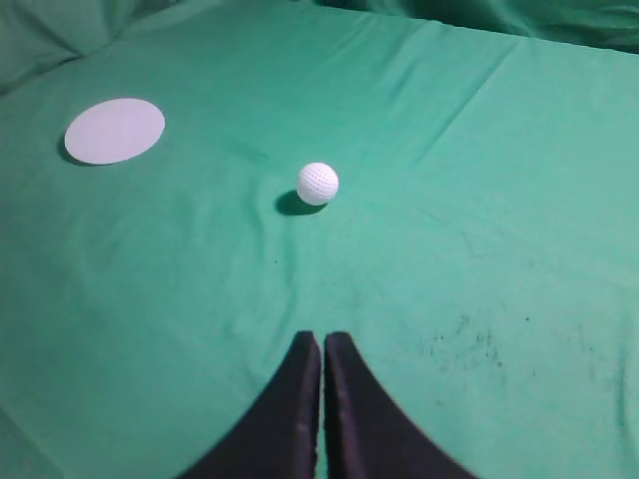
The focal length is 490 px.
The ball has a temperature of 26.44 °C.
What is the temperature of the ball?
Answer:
The ball's temperature is 26.44 °C.
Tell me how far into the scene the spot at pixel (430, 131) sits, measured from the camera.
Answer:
around 0.539 metres
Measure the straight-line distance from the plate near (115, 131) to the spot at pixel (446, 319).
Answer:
around 0.470 metres
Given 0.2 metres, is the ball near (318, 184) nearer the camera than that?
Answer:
no
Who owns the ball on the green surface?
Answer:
I can't tell who owns it from the photo.
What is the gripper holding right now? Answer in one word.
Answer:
Nothing
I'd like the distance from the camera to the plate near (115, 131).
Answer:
around 0.618 metres
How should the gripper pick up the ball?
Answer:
Close the jaws slowly around its middle so that it doesn't roll away.
